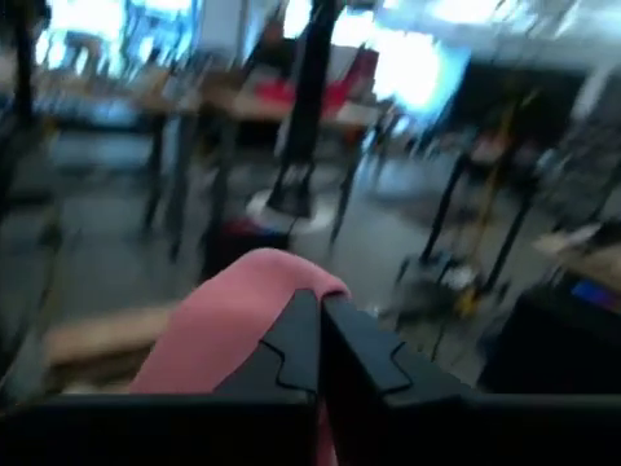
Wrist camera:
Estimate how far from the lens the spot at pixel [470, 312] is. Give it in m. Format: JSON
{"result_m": 2.64}
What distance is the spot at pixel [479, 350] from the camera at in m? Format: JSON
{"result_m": 2.38}
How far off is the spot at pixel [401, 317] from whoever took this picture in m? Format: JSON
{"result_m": 2.51}
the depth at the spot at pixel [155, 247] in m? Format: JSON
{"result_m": 2.66}
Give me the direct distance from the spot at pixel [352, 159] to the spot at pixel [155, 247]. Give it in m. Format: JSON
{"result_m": 1.52}
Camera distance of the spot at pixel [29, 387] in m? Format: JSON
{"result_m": 0.62}
